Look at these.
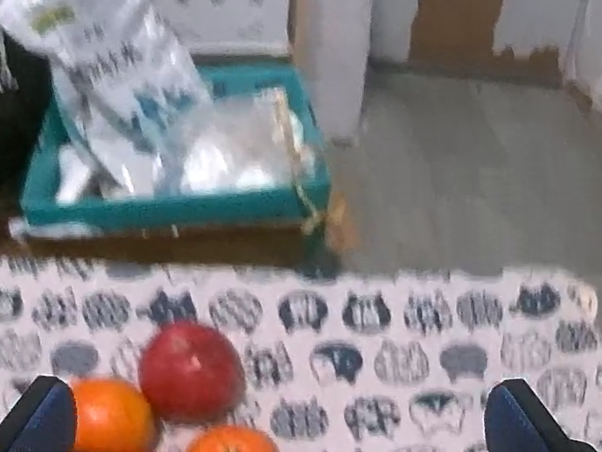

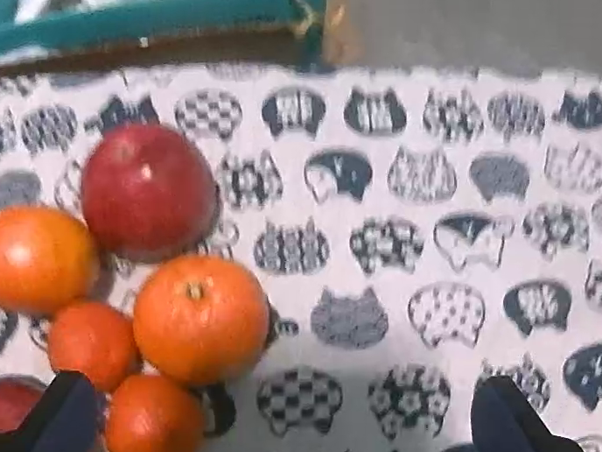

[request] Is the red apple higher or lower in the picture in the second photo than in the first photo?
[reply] higher
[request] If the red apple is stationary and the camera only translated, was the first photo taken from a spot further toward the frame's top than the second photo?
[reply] yes
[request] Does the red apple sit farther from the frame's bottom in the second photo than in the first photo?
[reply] yes
